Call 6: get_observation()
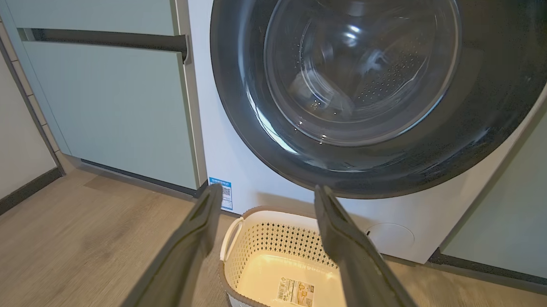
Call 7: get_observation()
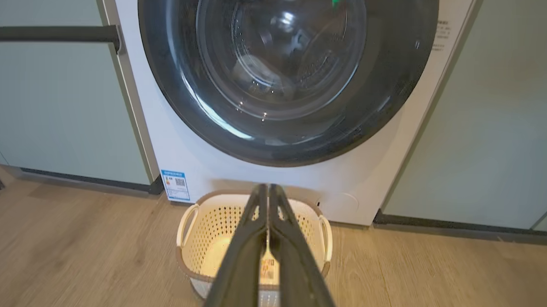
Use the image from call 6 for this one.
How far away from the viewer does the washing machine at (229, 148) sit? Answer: approx. 574 mm
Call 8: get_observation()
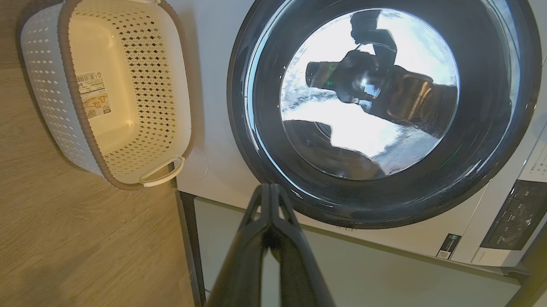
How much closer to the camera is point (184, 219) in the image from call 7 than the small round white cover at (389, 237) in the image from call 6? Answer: 95 mm
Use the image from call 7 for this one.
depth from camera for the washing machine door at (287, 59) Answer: approx. 450 mm
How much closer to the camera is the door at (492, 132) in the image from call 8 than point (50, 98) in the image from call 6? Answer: 320 mm
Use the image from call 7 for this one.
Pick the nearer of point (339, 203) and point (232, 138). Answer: point (232, 138)
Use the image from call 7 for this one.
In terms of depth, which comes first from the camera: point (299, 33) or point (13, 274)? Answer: point (299, 33)
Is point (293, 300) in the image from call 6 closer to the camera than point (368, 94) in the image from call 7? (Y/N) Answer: N
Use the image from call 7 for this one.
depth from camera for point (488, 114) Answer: approx. 452 mm
